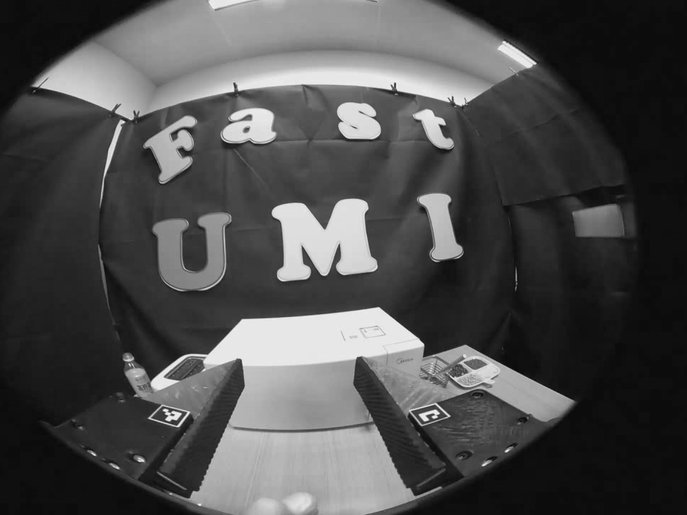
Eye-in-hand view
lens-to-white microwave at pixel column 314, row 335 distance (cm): 42.9
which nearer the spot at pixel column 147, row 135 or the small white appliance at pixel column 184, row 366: small white appliance at pixel column 184, row 366
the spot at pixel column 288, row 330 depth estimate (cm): 45.9
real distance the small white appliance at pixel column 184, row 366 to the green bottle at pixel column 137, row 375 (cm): 13.3
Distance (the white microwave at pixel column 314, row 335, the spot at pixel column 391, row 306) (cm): 42.6
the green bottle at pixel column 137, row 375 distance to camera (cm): 29.5
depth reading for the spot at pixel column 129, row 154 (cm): 53.9
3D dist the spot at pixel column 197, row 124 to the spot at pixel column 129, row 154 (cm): 33.7
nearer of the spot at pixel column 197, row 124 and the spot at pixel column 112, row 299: spot at pixel column 112, row 299
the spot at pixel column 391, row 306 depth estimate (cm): 78.7
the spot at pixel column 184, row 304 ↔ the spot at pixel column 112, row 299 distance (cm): 32.8
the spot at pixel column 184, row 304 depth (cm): 61.7
